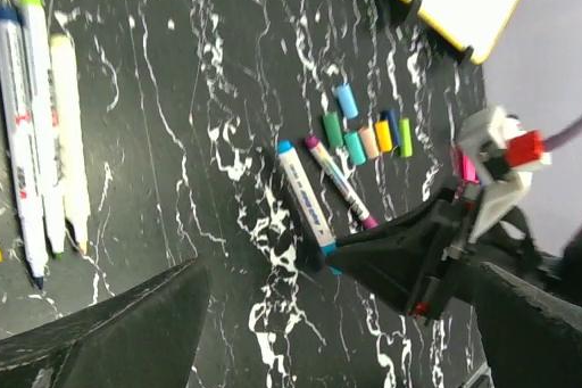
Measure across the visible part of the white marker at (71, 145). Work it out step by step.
Real size ≈ 11.2 cm
Edges: (61, 36), (81, 252)
Apparent size = √((81 - 61)² + (252 - 36)²) = 217 px
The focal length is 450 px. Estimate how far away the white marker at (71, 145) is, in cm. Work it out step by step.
Distance from the camera = focal length × real size / apparent size = 450 × 11.2 / 217 = 23.2 cm
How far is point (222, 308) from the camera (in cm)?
30.6
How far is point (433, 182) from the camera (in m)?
0.562
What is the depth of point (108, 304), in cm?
10.0
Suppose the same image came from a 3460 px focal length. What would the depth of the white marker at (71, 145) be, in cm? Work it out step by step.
Distance from the camera = focal length × real size / apparent size = 3460 × 11.2 / 217 = 178.6 cm
